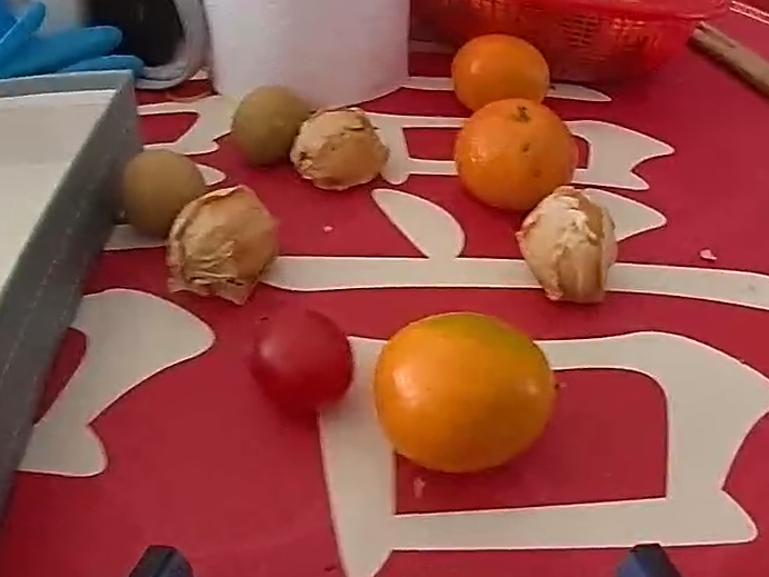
1. Confirm or deny: the orange at x=465, y=389 is wider than 0.02 metres.
yes
2. Seen from the camera, which is farther off, the round tan-brown fruit at x=162, y=183 or the orange at x=465, y=389?
the round tan-brown fruit
3. Report the point-to-point distance between the orange at x=465, y=389 and the round tan-brown fruit at x=162, y=183. Answer in metres.
about 0.109 metres
